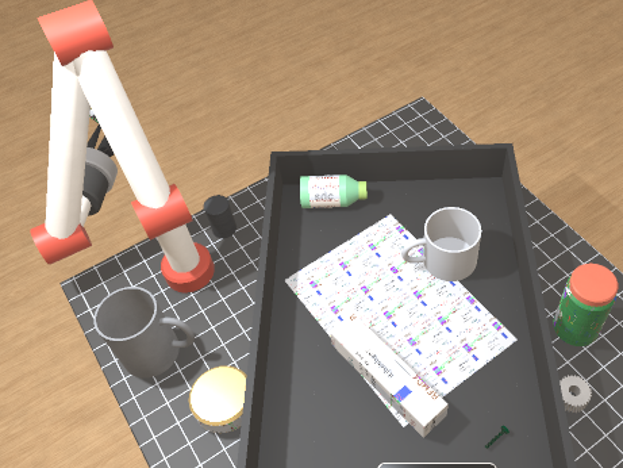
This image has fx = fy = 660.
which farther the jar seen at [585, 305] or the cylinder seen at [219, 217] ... The cylinder
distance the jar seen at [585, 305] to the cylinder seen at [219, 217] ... 0.563 meters
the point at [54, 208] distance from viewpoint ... 0.958 meters
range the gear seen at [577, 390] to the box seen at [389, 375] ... 0.255 meters
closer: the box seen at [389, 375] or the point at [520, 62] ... The box seen at [389, 375]
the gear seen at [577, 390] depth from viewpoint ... 0.868 meters
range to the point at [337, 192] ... 1.080 meters
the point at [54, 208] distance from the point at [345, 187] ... 0.427 meters
